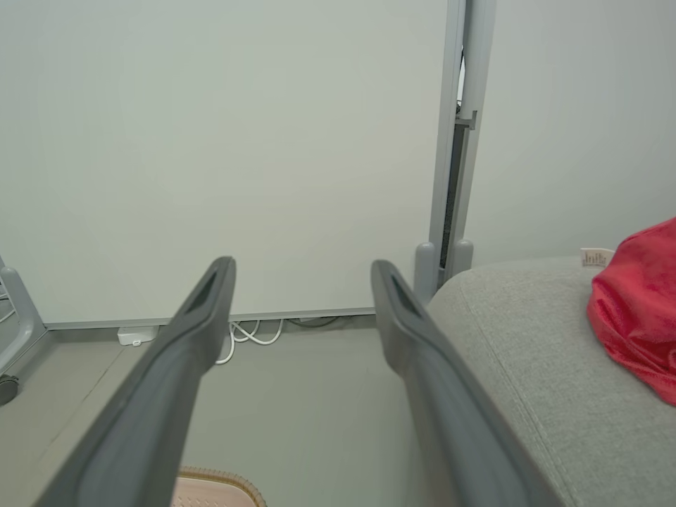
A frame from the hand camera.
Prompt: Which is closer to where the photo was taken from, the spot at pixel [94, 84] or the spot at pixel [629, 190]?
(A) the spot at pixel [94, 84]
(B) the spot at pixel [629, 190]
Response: A

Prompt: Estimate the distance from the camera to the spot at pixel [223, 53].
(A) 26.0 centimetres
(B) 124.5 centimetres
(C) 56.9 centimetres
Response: C

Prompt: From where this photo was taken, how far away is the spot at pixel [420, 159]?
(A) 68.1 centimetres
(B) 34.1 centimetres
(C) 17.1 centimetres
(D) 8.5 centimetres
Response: A

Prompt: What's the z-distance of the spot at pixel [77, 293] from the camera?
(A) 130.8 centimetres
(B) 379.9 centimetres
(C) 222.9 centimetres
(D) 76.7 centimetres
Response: D

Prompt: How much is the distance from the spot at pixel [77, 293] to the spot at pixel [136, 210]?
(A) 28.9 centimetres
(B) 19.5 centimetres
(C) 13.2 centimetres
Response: A

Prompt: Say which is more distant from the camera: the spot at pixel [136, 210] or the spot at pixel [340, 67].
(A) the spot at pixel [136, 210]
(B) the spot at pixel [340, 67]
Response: A

